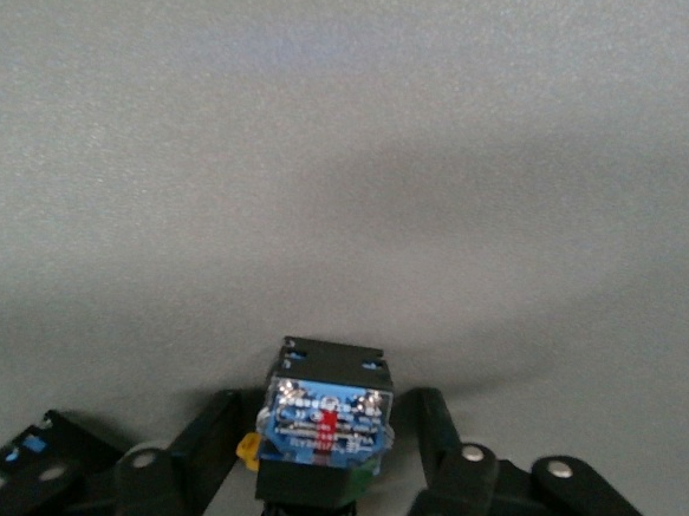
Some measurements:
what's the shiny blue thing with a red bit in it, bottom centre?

It looks like a small circuit board behind a clear cover.

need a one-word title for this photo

Electronics

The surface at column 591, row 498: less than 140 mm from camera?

Yes

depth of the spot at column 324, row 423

125 mm

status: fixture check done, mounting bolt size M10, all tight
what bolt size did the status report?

M10 mounting bolt

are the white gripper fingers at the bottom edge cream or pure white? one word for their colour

Black

